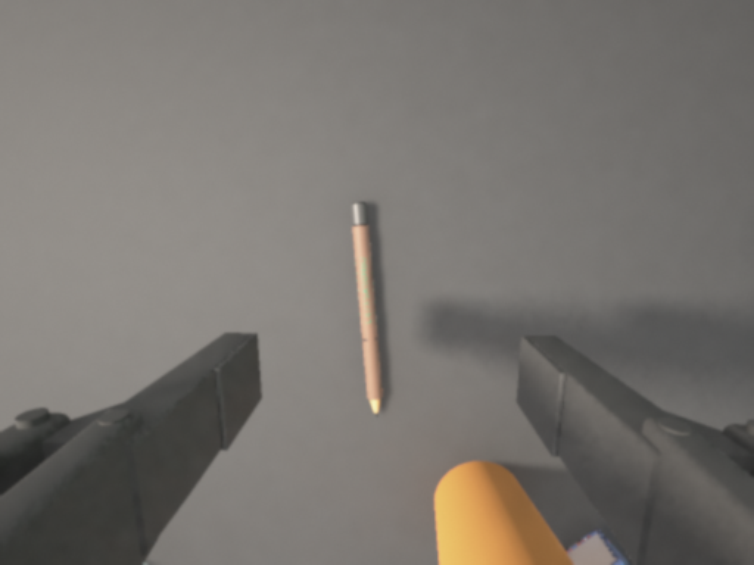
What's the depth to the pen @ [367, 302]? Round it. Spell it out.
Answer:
nineteen centimetres
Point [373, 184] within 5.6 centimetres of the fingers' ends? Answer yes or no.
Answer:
no
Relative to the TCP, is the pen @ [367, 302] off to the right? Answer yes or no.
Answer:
no
